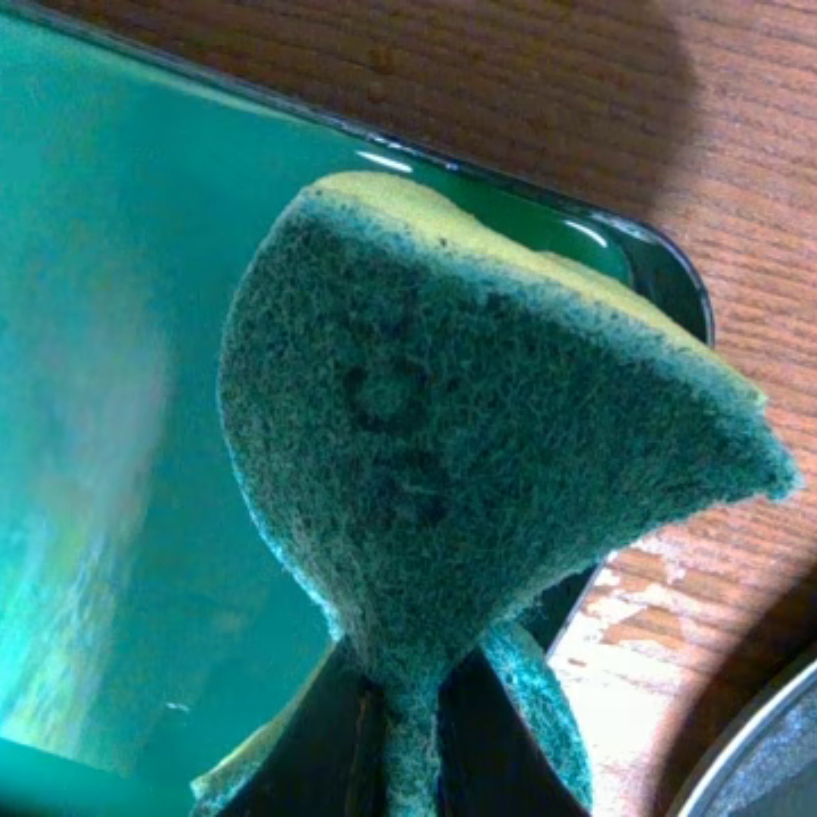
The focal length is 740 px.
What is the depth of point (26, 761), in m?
0.249
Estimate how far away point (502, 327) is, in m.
0.076
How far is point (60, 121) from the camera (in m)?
0.159
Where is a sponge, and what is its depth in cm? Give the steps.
Location: (479, 416)
Endpoints: (259, 248), (555, 580)
Apparent size = sqrt((555 - 259)**2 + (580 - 248)**2) = 445 px
Actual size ~ 5.0 cm
Distance = focal length * actual size / apparent size = 740 * 5.0 / 445 = 8.3 cm
